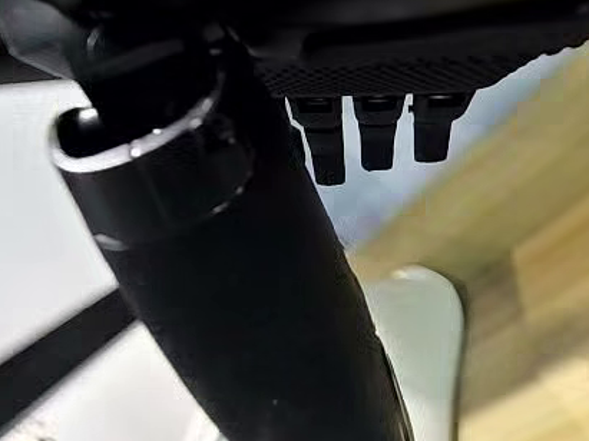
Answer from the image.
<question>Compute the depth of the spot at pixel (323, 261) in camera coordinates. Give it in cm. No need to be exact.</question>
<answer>7cm</answer>
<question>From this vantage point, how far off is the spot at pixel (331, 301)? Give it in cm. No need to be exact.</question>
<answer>8cm</answer>
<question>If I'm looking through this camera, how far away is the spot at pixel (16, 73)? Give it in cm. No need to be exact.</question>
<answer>30cm</answer>
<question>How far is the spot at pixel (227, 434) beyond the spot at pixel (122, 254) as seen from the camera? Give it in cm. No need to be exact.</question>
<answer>2cm</answer>
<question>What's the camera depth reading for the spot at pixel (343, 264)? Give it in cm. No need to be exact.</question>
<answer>8cm</answer>
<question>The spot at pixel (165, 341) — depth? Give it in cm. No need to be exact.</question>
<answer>7cm</answer>
